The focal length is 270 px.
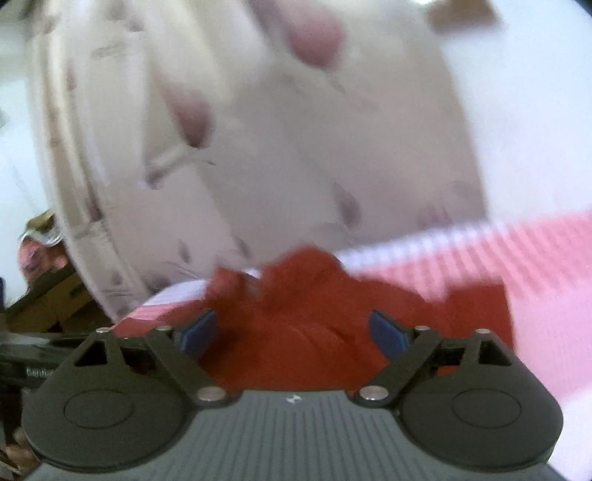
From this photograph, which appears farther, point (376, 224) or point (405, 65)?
point (376, 224)

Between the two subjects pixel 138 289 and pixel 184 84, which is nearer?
pixel 184 84

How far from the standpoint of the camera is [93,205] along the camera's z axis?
0.75 meters

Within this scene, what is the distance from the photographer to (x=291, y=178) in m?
0.48

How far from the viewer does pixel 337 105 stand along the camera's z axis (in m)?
0.37

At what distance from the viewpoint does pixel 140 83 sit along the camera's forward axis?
528 millimetres

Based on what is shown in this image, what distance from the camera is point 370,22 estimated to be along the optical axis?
0.29 metres

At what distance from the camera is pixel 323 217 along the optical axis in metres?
0.50

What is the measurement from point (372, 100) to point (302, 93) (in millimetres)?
106

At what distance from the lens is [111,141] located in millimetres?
626

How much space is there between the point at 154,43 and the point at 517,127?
682mm

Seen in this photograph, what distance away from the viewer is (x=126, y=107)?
0.57 m

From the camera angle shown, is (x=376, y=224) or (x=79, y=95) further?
(x=79, y=95)

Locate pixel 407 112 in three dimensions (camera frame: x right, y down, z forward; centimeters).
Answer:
(16.4, -19.5, 34.1)

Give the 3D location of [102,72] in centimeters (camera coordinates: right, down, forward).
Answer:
(-54.4, -50.6, 53.6)

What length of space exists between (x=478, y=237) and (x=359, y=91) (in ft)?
0.92

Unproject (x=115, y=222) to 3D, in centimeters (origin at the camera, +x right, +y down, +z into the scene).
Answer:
(-53.4, -8.1, 72.0)

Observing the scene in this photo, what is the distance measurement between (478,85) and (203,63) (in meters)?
0.46

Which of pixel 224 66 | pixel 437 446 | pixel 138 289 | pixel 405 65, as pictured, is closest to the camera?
pixel 437 446

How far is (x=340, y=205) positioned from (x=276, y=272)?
0.17 meters

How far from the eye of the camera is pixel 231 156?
1.565ft

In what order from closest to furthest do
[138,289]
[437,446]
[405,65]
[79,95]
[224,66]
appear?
1. [437,446]
2. [405,65]
3. [224,66]
4. [79,95]
5. [138,289]

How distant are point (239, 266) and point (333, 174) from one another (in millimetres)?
341
